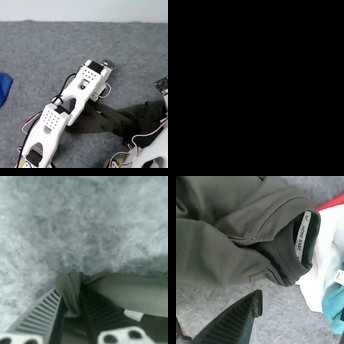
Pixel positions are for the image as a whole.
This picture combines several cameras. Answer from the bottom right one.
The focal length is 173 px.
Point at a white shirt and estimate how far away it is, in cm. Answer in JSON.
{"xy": [328, 252], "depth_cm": 18.8}
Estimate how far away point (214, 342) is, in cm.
8.1
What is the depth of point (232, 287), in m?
0.217
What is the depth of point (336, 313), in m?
0.197
